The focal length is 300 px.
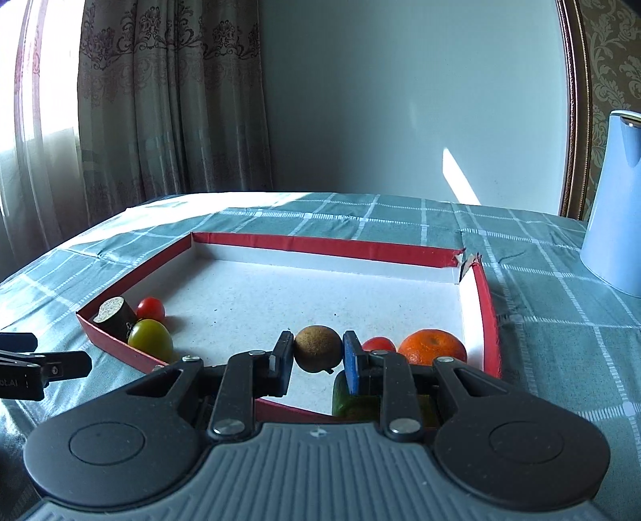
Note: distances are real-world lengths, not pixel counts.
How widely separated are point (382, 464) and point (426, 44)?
43.83 inches

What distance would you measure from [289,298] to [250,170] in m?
1.137

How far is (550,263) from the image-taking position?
11.69 inches

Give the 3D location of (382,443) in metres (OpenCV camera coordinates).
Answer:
(0.013, 0.035, 0.051)

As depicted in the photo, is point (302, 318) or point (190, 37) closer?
point (302, 318)

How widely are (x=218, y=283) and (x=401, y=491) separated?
0.283m

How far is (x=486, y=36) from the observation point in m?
0.622

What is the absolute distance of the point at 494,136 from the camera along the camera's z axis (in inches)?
30.12

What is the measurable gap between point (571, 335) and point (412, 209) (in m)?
0.352

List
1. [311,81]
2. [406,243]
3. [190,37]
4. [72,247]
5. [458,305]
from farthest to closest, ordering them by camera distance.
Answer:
[311,81] → [190,37] → [72,247] → [406,243] → [458,305]

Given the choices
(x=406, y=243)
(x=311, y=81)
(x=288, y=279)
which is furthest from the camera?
(x=311, y=81)

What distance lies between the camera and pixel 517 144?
0.727 metres

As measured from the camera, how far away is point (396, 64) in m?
0.843

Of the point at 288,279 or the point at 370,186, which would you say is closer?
the point at 288,279

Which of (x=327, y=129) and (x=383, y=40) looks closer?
(x=383, y=40)

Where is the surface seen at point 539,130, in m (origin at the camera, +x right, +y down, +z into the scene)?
(0.680, -0.422, 0.660)

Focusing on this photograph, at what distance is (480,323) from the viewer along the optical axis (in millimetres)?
191

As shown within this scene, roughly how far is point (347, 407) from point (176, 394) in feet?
0.292

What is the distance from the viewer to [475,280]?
23.2cm

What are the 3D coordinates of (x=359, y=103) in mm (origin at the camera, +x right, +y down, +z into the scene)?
(154, -609, 981)

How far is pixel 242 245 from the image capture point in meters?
0.328

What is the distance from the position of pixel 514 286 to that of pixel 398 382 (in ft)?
0.845

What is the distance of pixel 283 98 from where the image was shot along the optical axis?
1.134m
